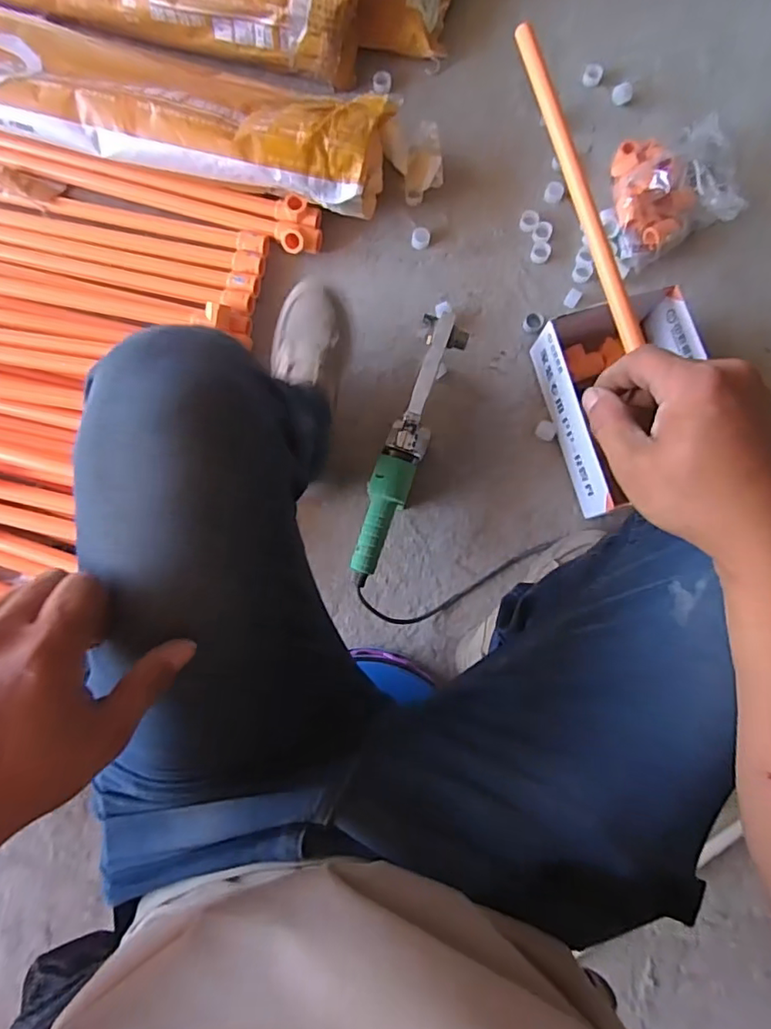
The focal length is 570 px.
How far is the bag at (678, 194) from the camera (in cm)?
86.0
